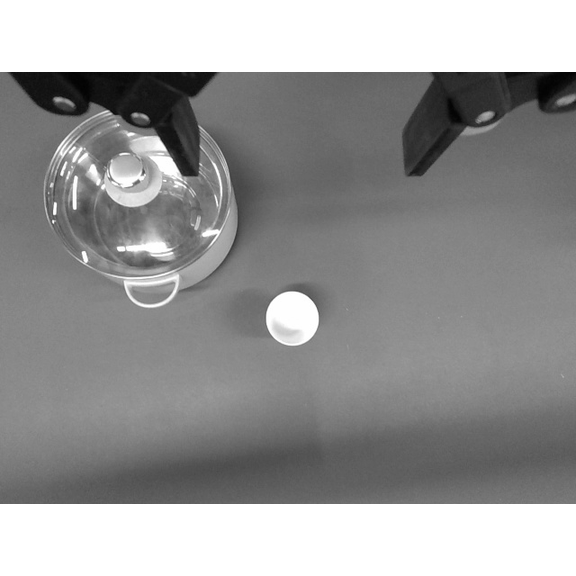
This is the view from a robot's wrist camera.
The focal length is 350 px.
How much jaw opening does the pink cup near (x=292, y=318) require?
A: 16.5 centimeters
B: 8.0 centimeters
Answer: B
